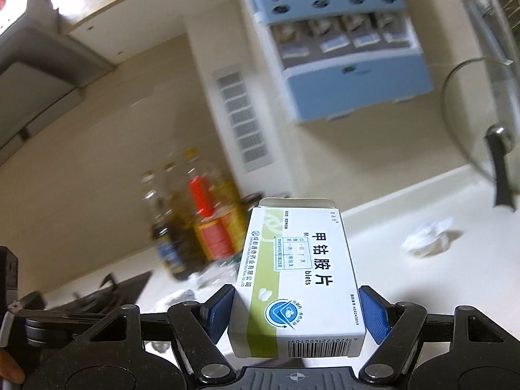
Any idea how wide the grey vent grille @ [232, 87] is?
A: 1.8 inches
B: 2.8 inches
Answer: B
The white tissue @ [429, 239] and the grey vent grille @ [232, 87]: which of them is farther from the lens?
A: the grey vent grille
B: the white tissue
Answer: A
